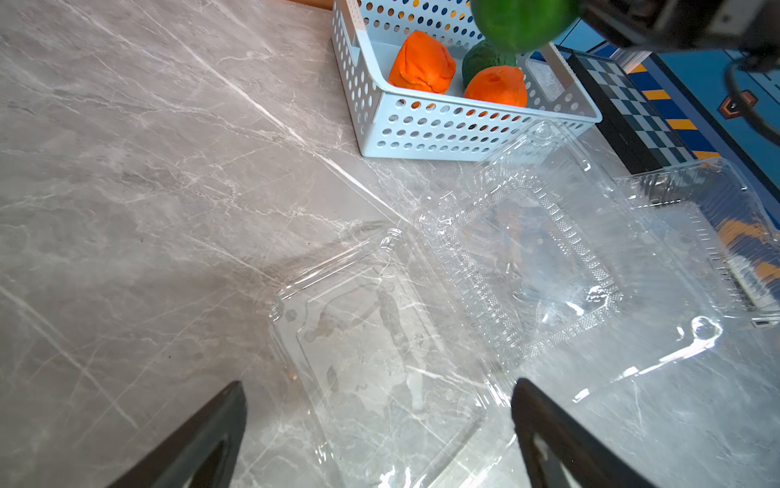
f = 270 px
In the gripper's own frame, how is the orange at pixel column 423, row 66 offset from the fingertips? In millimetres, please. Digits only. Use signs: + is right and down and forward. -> [45, -112, 284]
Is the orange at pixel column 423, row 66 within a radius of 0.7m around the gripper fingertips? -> Yes
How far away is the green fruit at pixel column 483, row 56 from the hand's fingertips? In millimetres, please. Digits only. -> 403
